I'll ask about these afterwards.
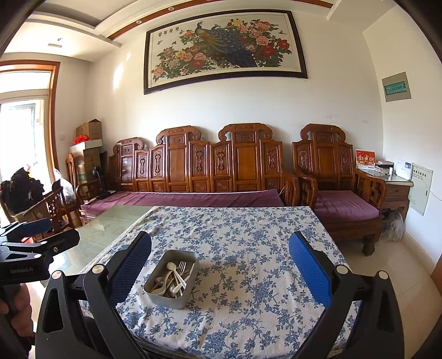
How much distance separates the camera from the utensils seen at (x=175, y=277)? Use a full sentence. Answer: The z-distance from the camera to the utensils seen at (x=175, y=277) is 0.468 metres.
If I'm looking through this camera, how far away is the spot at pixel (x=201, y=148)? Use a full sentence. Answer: Seen from the camera, the spot at pixel (x=201, y=148) lies at a depth of 1.681 metres.
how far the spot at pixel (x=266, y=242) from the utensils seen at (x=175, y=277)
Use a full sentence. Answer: The segment joining the spot at pixel (x=266, y=242) and the utensils seen at (x=175, y=277) has a length of 0.378 metres.
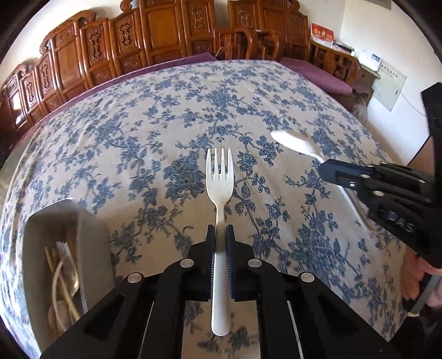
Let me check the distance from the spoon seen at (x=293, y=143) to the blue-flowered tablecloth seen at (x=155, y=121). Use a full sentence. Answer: The vector from the spoon seen at (x=293, y=143) to the blue-flowered tablecloth seen at (x=155, y=121) has a length of 0.225 metres.
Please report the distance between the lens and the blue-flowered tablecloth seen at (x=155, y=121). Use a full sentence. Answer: By my estimate, the blue-flowered tablecloth seen at (x=155, y=121) is 0.262 metres from the camera.
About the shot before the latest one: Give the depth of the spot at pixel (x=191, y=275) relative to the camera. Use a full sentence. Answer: The image puts the spot at pixel (x=191, y=275) at a depth of 0.445 metres.
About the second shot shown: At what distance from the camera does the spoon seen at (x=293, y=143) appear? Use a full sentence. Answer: The z-distance from the camera to the spoon seen at (x=293, y=143) is 0.153 metres.
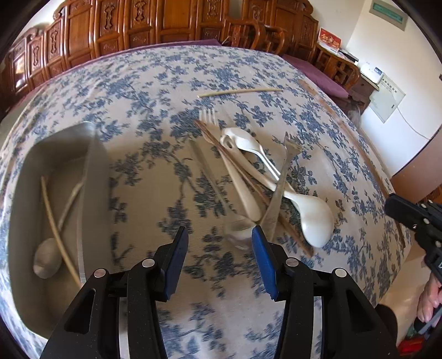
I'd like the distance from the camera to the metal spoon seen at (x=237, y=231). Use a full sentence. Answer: The camera is separated from the metal spoon seen at (x=237, y=231) by 0.155 metres.
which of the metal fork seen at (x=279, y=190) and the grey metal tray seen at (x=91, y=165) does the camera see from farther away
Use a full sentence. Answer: In this photo, of the metal fork seen at (x=279, y=190) and the grey metal tray seen at (x=91, y=165), the more distant one is the metal fork.
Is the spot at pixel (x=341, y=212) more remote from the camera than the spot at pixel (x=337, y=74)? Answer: no
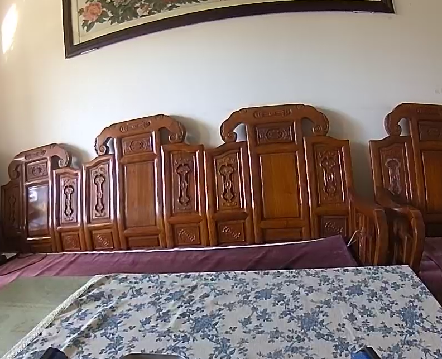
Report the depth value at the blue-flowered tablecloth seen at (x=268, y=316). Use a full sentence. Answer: Along the camera's viewing axis, the blue-flowered tablecloth seen at (x=268, y=316) is 0.709 metres out.
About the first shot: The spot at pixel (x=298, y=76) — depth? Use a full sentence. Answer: The camera is separated from the spot at pixel (x=298, y=76) by 1.323 metres.
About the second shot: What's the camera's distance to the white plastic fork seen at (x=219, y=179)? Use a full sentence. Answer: The estimated depth of the white plastic fork seen at (x=219, y=179) from the camera is 0.161 metres.
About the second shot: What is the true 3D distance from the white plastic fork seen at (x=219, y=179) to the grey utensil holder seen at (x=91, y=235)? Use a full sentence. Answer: In the real scene, the white plastic fork seen at (x=219, y=179) and the grey utensil holder seen at (x=91, y=235) are separated by 0.136 metres, point to point.
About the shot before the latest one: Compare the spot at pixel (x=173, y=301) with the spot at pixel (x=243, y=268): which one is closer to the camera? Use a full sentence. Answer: Measured from the camera, the closer of the spot at pixel (x=173, y=301) and the spot at pixel (x=243, y=268) is the spot at pixel (x=173, y=301).
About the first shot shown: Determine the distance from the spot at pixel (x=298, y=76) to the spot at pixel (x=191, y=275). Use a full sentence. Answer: The distance of the spot at pixel (x=298, y=76) from the spot at pixel (x=191, y=275) is about 1.862 metres.
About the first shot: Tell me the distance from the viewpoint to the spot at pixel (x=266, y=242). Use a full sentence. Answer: Along the camera's viewing axis, the spot at pixel (x=266, y=242) is 0.648 metres out.
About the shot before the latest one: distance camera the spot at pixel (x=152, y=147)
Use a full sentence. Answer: The distance between the lens and the spot at pixel (x=152, y=147) is 0.190 metres.
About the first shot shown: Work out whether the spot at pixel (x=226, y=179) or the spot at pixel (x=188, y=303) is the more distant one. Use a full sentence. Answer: Depth comparison of the spot at pixel (x=226, y=179) and the spot at pixel (x=188, y=303): the farther is the spot at pixel (x=226, y=179).
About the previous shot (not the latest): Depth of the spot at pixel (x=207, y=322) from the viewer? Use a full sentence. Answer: The camera is separated from the spot at pixel (x=207, y=322) by 0.112 metres.
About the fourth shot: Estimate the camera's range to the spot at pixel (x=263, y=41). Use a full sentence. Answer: The range from the camera to the spot at pixel (x=263, y=41) is 1.659 metres.
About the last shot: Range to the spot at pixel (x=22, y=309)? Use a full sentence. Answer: The depth at the spot at pixel (x=22, y=309) is 0.839 metres.
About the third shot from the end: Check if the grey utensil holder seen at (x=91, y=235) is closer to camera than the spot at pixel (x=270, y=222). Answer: yes
